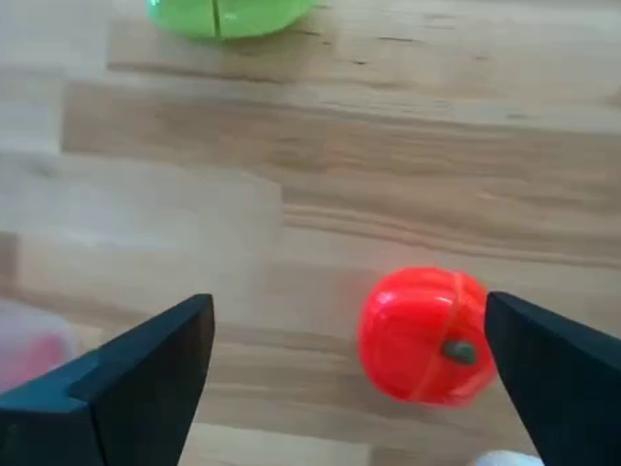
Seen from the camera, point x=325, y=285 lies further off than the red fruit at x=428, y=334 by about six centimetres.
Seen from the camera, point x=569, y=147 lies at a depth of twenty-one centimetres.
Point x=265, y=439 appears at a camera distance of twenty-three centimetres.
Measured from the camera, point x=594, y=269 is twenty-two centimetres away.
